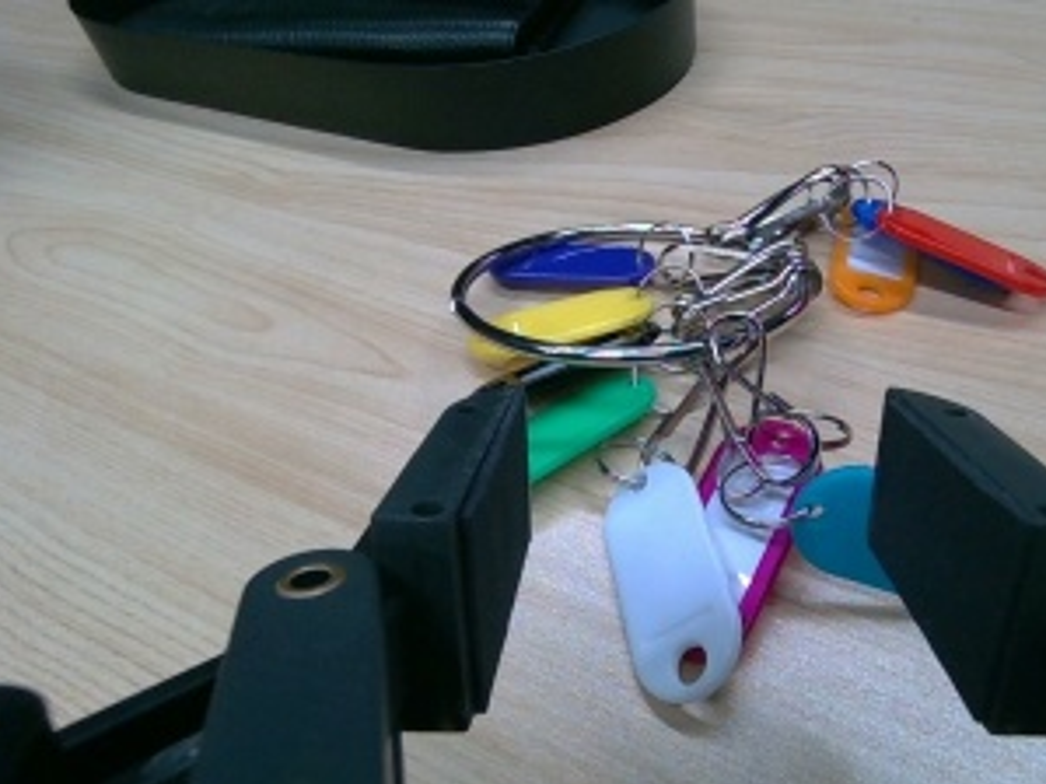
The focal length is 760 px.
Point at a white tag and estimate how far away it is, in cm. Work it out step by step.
Location: (680, 603)
Edges: (620, 594), (723, 570)
Size in pixels = sqrt((723 - 620)**2 + (594 - 570)**2) = 106 px
Real size ~ 2.0 cm
Distance = focal length * real size / size in pixels = 760 * 2.0 / 106 = 14.3 cm
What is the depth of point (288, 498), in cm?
16.8
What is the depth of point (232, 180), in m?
0.268
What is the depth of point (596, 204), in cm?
23.8
